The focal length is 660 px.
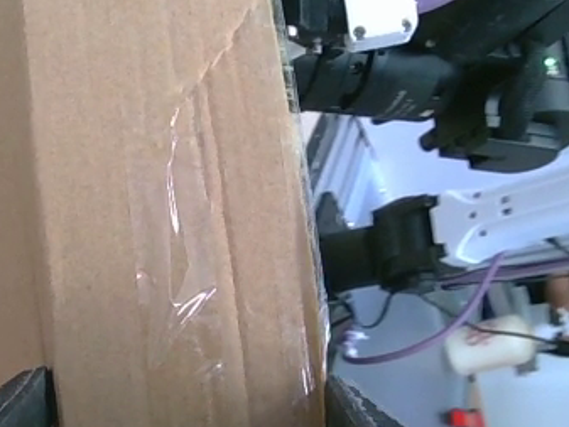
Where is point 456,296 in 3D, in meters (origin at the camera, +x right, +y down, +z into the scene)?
(0.274, 0.134, 1.075)

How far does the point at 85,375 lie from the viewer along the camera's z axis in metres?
0.129

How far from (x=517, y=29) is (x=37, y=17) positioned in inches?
7.46

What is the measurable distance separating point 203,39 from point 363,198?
75.6 centimetres

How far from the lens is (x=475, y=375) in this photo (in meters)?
1.233

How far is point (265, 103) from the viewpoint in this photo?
15.2 centimetres

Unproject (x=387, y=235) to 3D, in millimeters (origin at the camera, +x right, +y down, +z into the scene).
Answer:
(98, 22, 650)

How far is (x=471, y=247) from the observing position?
1.968 feet

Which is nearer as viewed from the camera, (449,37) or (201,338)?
(201,338)

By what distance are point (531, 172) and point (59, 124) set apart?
0.503 meters

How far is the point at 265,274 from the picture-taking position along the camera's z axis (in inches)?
5.62

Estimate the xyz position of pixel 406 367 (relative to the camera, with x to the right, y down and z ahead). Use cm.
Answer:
(16.6, 21.2, 90.8)

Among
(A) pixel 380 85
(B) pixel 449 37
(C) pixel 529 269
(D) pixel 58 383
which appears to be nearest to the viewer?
(D) pixel 58 383

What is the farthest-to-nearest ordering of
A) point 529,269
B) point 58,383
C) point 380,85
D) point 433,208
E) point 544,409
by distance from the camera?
point 544,409 > point 529,269 > point 433,208 > point 380,85 > point 58,383

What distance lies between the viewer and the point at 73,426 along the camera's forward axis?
0.126 m

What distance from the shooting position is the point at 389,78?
28.7cm

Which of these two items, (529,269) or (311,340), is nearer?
(311,340)

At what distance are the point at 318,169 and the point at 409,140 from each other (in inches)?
8.22

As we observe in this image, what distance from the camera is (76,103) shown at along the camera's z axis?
140 mm

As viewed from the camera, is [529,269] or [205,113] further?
[529,269]

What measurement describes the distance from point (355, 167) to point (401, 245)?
0.271 meters

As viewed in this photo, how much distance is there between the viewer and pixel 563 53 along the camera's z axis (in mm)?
319
